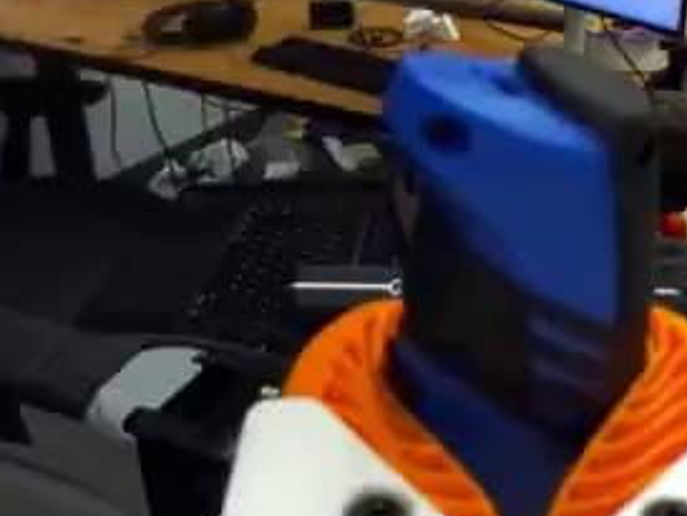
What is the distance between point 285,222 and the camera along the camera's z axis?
1.01m

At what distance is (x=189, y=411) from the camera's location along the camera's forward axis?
40.9 centimetres

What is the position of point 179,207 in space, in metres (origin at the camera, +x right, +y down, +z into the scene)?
(-0.174, -0.055, 1.048)

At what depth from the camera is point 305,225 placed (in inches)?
39.50

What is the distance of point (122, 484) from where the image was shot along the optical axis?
424 millimetres

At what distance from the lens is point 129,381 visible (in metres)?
0.43

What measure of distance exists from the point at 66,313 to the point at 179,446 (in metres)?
1.34

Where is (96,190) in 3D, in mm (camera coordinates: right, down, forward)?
(-517, -145, 2081)

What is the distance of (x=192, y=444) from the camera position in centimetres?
38.3

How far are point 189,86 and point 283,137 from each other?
5.826ft

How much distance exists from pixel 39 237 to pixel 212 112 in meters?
1.70

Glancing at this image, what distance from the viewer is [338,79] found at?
173.3cm

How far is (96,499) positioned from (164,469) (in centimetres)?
6.6

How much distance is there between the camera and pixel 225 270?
926mm

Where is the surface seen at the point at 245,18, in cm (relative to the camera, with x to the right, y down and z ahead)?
(-19.7, -49.8, 197.6)

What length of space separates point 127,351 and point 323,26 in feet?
5.49

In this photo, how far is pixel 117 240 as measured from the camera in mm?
1889
